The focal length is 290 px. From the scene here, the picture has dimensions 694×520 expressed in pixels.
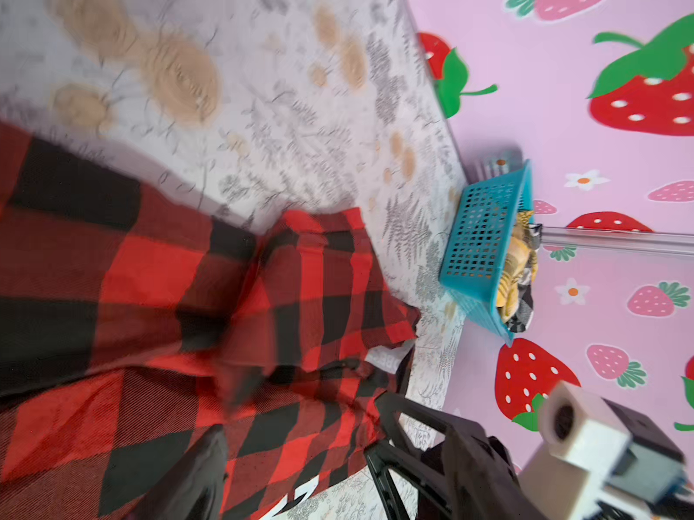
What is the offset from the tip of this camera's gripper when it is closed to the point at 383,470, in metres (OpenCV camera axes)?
(0.027, 0.074, 0.094)

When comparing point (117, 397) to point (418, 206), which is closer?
point (117, 397)

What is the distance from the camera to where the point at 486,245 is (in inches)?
19.14

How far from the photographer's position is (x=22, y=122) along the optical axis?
0.124 metres

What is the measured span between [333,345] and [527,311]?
50.3 cm

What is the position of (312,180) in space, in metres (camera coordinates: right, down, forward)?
(-0.032, -0.066, 0.261)

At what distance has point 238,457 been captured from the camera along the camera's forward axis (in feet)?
0.648

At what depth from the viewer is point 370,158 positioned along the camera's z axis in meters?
0.325

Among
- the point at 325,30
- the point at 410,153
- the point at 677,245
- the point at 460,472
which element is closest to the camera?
the point at 460,472

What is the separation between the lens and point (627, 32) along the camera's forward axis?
334 millimetres

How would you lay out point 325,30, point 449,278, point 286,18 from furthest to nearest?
point 449,278 → point 325,30 → point 286,18

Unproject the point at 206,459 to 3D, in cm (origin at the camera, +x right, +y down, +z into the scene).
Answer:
(-3.8, 5.0, 7.5)

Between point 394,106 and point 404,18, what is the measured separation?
8.9cm

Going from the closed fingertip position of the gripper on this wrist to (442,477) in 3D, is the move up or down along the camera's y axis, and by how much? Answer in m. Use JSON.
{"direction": "down", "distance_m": 0.068}

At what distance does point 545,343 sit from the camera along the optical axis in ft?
2.166

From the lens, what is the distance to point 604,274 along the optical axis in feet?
2.140

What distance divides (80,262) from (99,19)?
11.0cm

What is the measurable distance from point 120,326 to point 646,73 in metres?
0.571

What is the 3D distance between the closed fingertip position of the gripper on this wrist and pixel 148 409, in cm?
12.6

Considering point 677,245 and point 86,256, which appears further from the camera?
point 677,245

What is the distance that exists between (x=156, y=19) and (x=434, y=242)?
1.419 ft

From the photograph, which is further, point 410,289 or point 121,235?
point 410,289

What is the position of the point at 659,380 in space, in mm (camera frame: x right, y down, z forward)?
(586, 211, 556)

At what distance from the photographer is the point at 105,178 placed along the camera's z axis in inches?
5.31

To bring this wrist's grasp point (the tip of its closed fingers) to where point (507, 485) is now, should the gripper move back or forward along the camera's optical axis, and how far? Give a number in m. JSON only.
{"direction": "back", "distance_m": 0.025}

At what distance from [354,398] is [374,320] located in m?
0.084

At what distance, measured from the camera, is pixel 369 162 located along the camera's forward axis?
1.064 ft
